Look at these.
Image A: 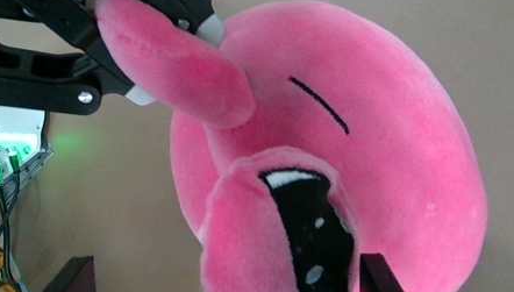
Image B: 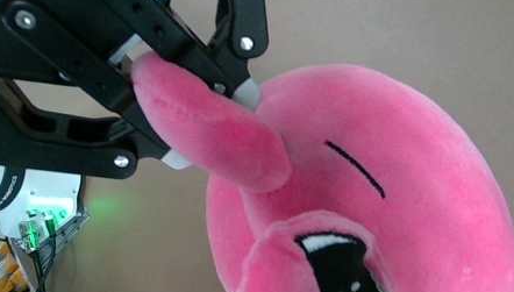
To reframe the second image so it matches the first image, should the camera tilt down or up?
Down.
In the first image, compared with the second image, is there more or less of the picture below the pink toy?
More.
